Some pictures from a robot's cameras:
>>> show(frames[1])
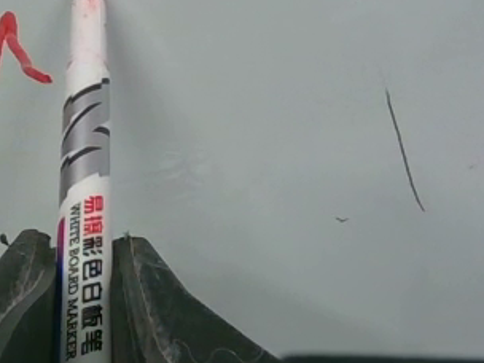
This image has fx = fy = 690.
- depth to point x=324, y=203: 0.19 m
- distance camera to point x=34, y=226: 0.19 m
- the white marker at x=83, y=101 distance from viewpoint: 0.14 m
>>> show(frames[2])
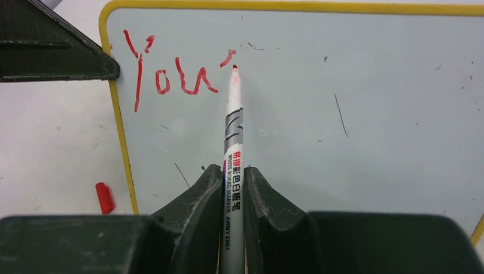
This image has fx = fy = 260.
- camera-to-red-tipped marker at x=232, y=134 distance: 0.14 m
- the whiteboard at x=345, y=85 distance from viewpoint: 0.17 m
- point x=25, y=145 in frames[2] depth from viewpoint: 0.38 m
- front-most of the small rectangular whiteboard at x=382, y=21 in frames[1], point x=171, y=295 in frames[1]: point x=171, y=295 in frames[1]
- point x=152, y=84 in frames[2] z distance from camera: 0.20 m
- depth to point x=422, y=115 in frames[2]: 0.17 m
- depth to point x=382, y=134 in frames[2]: 0.18 m
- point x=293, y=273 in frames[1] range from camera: 0.20 m
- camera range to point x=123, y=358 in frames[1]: 0.10 m
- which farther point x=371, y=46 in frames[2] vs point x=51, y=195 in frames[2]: point x=51, y=195 in frames[2]
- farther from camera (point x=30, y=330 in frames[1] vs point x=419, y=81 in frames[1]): point x=419, y=81 in frames[1]
